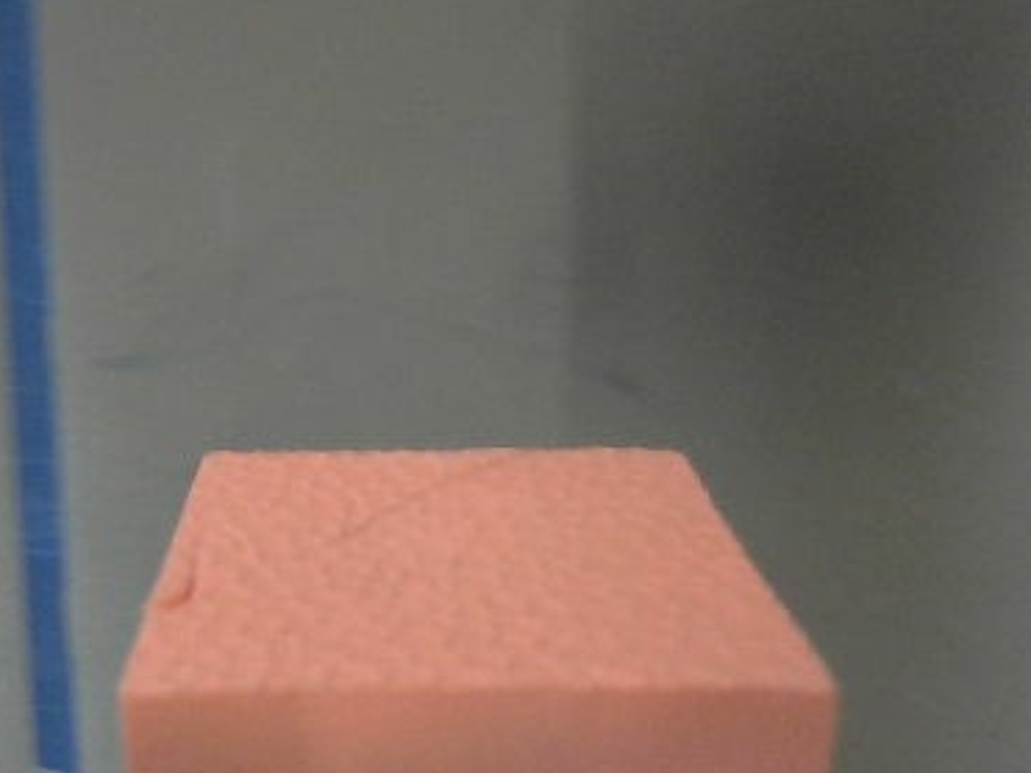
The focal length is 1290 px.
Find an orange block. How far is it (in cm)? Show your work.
Position in the image: (482, 718)
Edges: (126, 729), (832, 729)
Span in pixels = 832 - 126 = 706 px
True span ~ 5.9 cm
Distance from the camera = focal length * true span / span in pixels = 1290 * 5.9 / 706 = 10.8 cm
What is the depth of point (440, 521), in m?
0.138
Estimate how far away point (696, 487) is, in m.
0.148
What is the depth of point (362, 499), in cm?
14.3
